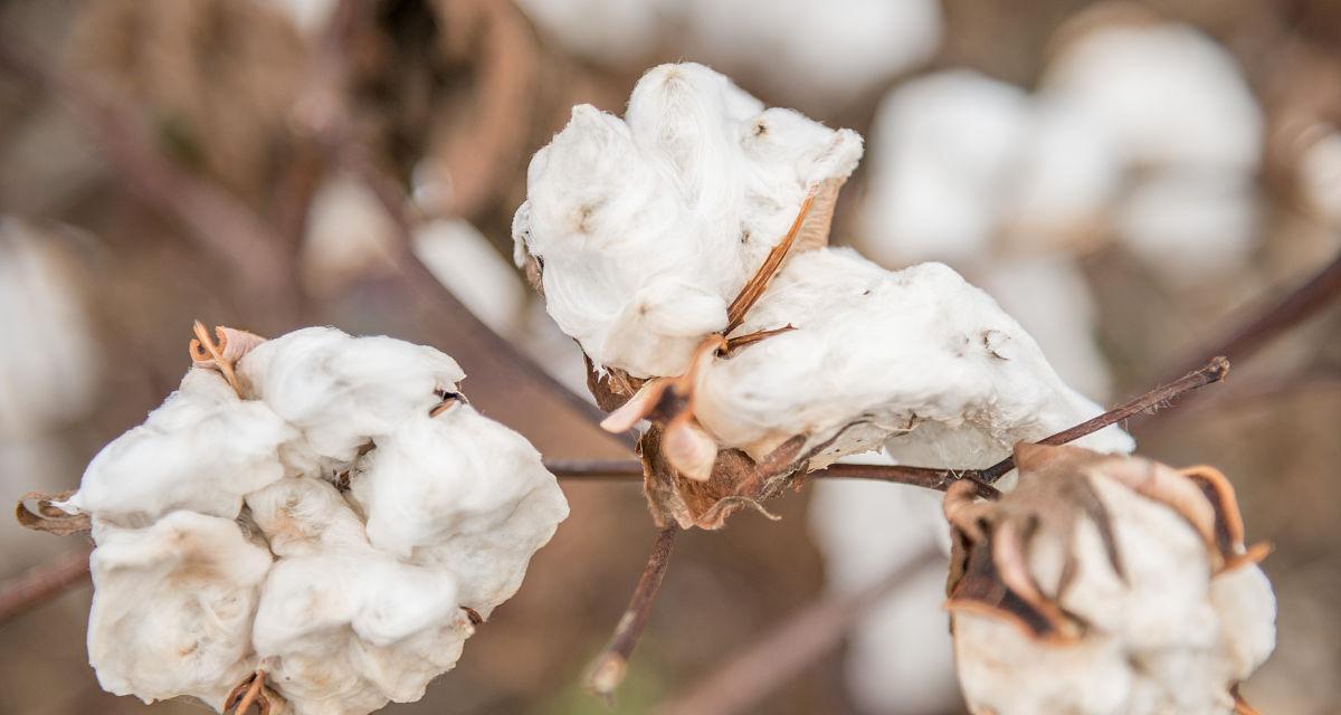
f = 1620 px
**Measure longest side of the open seed pod near (760, 306).**
3.6 inches.

**Give me the width of the open seed pod near (760, 306), please.**
2.2 inches.

**how long the white cotton boll near (884, 369) is?**
2.3 inches.

